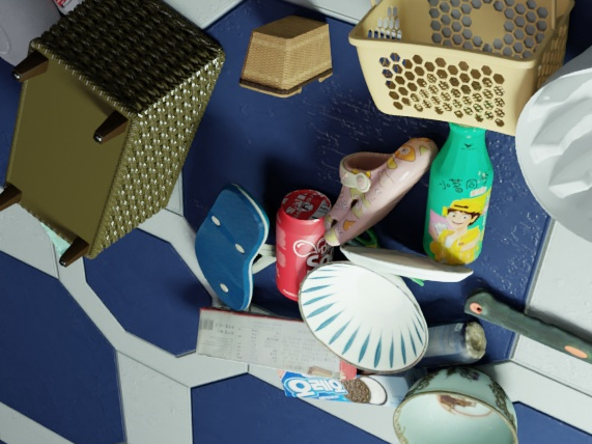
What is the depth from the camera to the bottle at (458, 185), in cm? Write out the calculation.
Edge pixels: (469, 126), (447, 264)
Real size across the line of sight ≈ 15.2 cm
Apparent size = √((469 - 447)² + (264 - 126)²) = 140 px
Focal length ≈ 950 px
Depth = focal length · real size / apparent size = 950 · 15.2 / 140 = 103.1 cm
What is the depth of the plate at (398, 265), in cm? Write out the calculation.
Edge pixels: (340, 250), (472, 272)
Real size across the line of sight ≈ 15.6 cm
Apparent size = √((472 - 340)² + (272 - 250)²) = 134 px
Depth = focal length · real size / apparent size = 950 · 15.6 / 134 = 110.6 cm
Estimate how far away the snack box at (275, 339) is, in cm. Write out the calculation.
Edge pixels: (196, 344), (356, 369)
Real size across the line of sight ≈ 23.2 cm
Apparent size = √((356 - 196)² + (369 - 344)²) = 162 px
Depth = focal length · real size / apparent size = 950 · 23.2 / 162 = 136.0 cm
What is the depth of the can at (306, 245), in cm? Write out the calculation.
Edge pixels: (299, 189), (296, 301)
Real size across the line of sight ≈ 14.5 cm
Apparent size = √((299 - 296)² + (301 - 189)²) = 112 px
Depth = focal length · real size / apparent size = 950 · 14.5 / 112 = 123.0 cm
